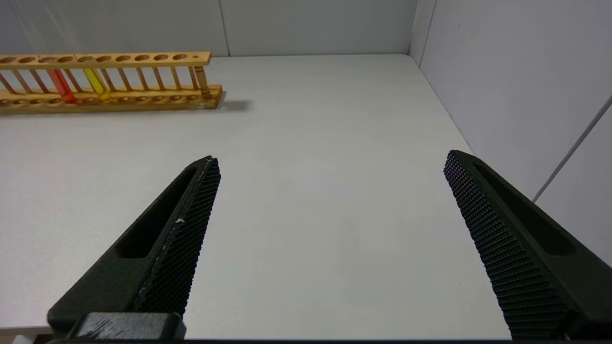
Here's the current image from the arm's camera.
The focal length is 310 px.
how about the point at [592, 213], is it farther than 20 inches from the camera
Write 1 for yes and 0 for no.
0

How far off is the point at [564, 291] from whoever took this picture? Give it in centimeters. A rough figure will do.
6 centimeters.

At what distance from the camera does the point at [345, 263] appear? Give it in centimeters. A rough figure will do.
27 centimeters.

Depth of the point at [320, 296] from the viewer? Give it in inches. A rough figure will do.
10 inches.

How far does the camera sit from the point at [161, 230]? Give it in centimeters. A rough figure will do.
8 centimeters.

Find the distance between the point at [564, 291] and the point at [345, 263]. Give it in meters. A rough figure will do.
0.22 meters.

